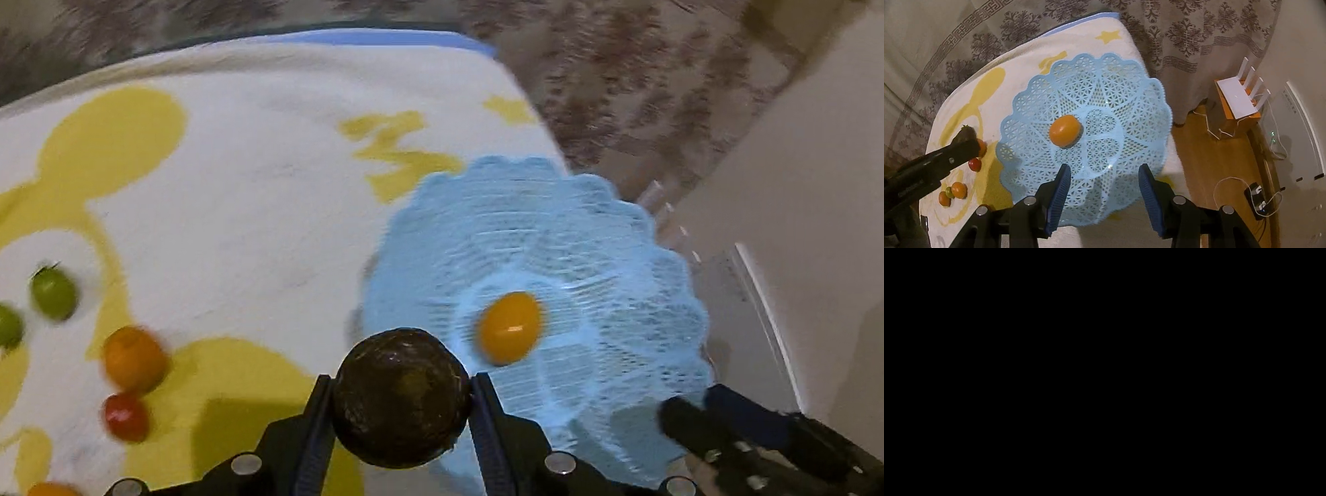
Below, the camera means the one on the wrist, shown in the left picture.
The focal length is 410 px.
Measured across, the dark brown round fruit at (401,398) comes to 3.8 cm.
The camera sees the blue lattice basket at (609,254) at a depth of 26.4 cm.
